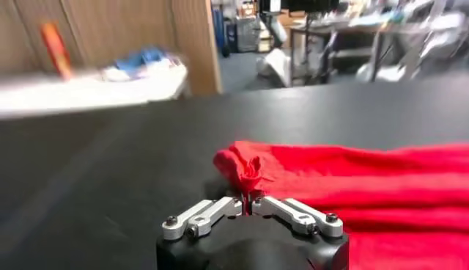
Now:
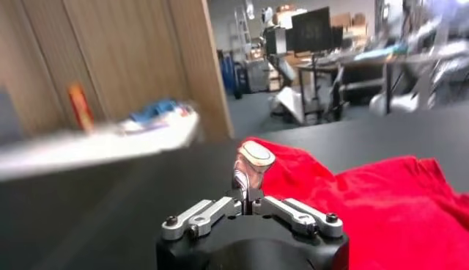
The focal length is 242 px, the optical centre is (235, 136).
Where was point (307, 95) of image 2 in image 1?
[296, 59]
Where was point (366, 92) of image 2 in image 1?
[355, 61]
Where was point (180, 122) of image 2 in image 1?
[168, 74]
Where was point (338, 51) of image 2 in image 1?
[332, 15]
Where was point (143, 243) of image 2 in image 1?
[135, 186]
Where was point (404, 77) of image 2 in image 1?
[394, 48]
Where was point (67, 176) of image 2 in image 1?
[48, 121]
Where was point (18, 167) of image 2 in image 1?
out of view
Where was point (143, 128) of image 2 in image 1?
[127, 77]
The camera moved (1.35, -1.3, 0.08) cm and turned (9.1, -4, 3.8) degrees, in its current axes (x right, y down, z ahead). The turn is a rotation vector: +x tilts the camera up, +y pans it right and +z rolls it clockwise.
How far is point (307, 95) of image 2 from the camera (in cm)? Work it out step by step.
In image 1: (296, 59)
Lens distortion: small
Corrected for the turn = (296, 59) rotated by (-9.1, 4, -3.8) degrees = (308, 94)
Shift in x = 308 − 307 = 1 px, too small to triangulate
Depth ≈ 351.0 cm
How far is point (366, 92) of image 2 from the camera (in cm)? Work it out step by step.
In image 1: (355, 61)
Lens distortion: small
Corrected for the turn = (355, 61) rotated by (-9.1, 4, -3.8) degrees = (368, 91)
Shift in x = 368 − 366 = 2 px, too small to triangulate
Depth ≈ 370.2 cm
